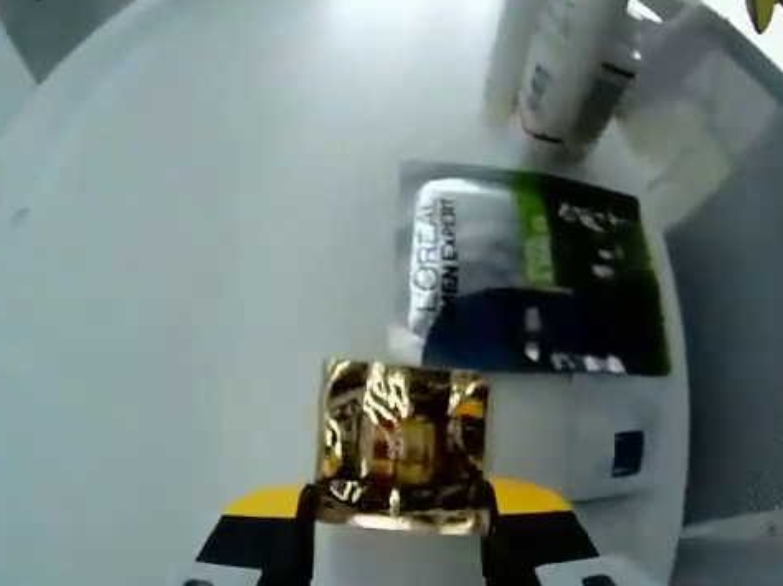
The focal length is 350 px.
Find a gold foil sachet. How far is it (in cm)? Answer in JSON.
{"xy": [403, 428], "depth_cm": 12.8}
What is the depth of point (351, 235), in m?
0.173
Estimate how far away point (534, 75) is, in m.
0.126
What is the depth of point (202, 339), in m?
0.160
